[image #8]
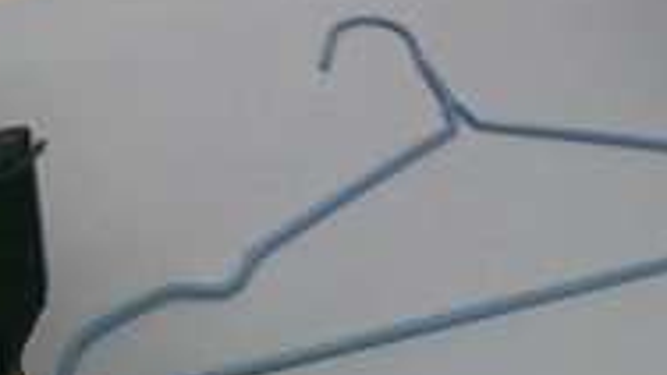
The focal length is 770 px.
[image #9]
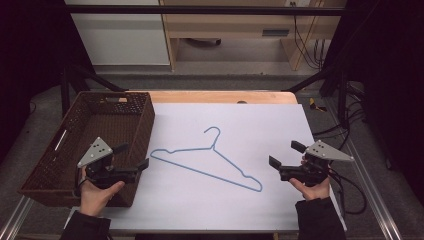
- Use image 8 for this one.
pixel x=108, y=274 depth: 29.6 centimetres
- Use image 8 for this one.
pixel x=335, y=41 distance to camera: 41.8 centimetres
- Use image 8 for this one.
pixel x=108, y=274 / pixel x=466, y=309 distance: 13.8 centimetres
